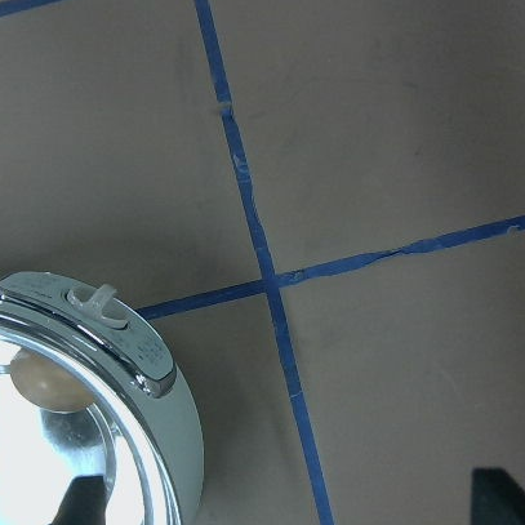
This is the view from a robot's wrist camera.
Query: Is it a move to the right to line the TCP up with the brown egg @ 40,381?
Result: no
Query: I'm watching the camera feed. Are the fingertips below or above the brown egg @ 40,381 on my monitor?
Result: below
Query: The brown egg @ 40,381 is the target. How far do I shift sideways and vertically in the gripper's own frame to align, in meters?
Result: left by 0.135 m; down by 0.030 m
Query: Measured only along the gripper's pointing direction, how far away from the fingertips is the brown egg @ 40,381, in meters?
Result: 0.205 m
